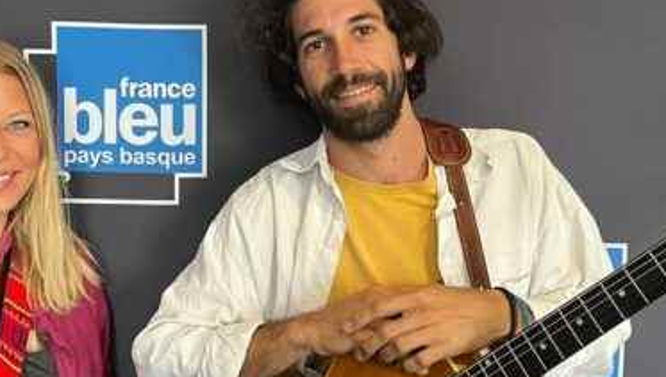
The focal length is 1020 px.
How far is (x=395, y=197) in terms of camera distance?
1.76m

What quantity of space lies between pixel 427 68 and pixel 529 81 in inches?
7.9

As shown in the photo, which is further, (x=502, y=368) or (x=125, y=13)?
(x=125, y=13)

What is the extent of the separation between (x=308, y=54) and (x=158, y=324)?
526 mm

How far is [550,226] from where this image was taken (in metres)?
1.72

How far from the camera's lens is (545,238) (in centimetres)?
172

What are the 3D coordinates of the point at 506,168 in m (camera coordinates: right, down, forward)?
(0.29, -0.03, 1.76)

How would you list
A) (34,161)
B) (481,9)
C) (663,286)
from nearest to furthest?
(663,286) < (34,161) < (481,9)

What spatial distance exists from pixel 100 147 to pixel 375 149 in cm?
58

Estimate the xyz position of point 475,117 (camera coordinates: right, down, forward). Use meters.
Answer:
(0.28, -0.14, 2.04)

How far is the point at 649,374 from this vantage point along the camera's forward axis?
2077mm

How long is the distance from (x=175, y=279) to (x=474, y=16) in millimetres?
773

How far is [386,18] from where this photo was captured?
5.87 ft

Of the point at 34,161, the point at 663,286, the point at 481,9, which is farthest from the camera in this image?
the point at 481,9

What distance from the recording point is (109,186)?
2.00 m

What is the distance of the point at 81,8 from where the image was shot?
6.45 feet

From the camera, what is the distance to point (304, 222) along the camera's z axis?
1.77 m

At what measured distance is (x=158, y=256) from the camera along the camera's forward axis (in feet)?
6.62

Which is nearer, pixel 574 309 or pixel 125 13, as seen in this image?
pixel 574 309

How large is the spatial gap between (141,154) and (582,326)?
939 mm

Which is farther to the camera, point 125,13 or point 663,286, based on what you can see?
point 125,13

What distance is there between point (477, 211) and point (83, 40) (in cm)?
84

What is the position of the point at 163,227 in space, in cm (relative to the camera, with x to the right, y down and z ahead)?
(-34, 8, 202)
